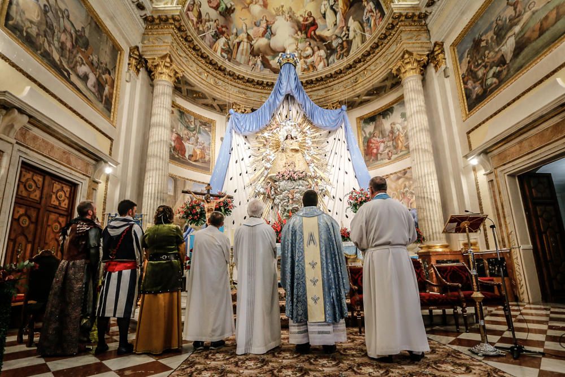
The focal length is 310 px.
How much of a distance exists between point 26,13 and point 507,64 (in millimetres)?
8470

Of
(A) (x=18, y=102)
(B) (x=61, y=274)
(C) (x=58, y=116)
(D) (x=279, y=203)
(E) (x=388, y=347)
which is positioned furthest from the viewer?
(D) (x=279, y=203)

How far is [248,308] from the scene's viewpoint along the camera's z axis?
9.39 ft

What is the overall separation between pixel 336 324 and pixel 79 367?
210cm

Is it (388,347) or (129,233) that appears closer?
(388,347)

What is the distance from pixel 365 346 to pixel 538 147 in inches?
191

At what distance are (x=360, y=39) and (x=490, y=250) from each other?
25.2 feet

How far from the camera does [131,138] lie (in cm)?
799

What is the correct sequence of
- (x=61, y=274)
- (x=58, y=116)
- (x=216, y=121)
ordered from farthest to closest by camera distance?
(x=216, y=121)
(x=58, y=116)
(x=61, y=274)

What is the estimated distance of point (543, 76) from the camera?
5227mm

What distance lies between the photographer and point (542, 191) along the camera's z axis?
6301 mm

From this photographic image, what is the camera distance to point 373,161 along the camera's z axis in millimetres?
10336

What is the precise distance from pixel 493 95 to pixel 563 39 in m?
1.55

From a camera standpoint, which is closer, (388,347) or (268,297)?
(388,347)

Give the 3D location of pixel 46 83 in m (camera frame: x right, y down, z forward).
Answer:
(-3.95, -1.76, 5.22)

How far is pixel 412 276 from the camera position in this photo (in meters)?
2.55

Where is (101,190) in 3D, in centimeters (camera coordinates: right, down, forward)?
(-389, 5, 673)

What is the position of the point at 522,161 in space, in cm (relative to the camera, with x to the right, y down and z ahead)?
(437, -49, 568)

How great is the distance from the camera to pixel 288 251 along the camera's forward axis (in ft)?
9.86

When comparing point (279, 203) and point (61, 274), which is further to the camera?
point (279, 203)

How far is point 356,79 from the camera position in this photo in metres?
10.5

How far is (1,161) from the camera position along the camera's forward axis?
4.30 m

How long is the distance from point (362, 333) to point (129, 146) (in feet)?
22.8
